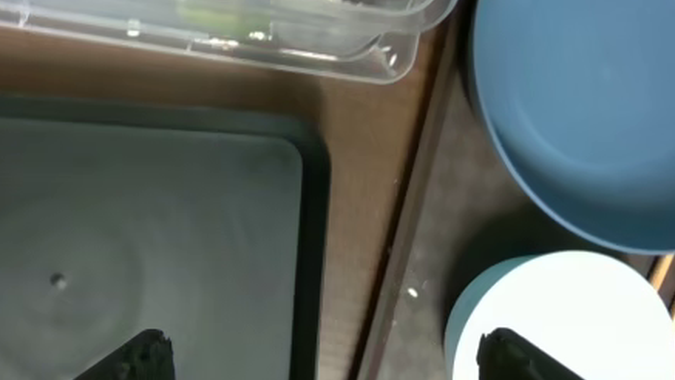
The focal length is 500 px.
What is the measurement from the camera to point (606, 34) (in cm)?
29.6

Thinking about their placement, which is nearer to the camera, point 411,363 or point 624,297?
point 624,297

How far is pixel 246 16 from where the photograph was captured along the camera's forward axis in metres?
0.24

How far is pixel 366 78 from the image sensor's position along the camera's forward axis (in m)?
0.28

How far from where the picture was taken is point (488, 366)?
0.293 feet

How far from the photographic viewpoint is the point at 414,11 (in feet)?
0.58

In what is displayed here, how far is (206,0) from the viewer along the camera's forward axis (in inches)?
6.80

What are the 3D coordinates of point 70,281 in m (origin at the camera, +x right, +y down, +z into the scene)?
(-0.141, 0.048, 0.259)

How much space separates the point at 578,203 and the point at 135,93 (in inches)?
9.81

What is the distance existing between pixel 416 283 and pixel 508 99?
117 mm

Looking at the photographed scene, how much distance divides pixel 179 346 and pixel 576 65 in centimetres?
27.6

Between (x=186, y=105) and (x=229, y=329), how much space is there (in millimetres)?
123

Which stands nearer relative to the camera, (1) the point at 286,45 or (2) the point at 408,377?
(1) the point at 286,45

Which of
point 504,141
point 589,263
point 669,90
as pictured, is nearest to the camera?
point 589,263

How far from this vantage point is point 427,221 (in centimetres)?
28.8

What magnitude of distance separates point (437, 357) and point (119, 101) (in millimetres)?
224

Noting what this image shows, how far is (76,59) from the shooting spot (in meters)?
0.25

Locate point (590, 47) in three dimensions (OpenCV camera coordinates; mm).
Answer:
(149, -84, 295)

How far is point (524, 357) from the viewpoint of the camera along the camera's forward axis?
0.265ft

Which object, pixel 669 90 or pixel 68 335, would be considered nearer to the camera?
pixel 68 335

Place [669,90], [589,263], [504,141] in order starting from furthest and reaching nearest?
[669,90]
[504,141]
[589,263]

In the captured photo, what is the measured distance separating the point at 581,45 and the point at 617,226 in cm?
10.7

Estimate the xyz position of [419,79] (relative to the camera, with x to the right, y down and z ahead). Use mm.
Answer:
(46, -63, 284)
